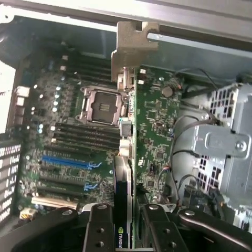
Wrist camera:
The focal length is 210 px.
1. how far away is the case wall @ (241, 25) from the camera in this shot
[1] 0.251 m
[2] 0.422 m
[2]
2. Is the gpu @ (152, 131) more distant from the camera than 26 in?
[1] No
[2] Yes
[1]
